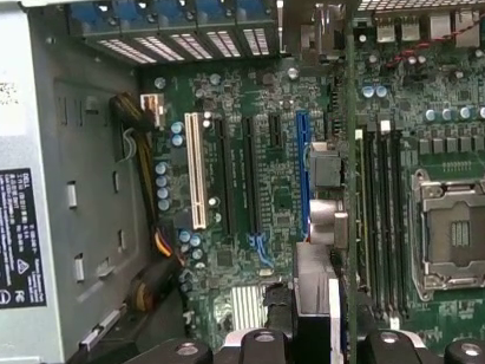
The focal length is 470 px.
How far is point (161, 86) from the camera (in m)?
0.349
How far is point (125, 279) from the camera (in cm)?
30.2
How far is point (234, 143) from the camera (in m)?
0.352
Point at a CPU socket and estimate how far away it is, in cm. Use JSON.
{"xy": [458, 218], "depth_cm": 35.4}
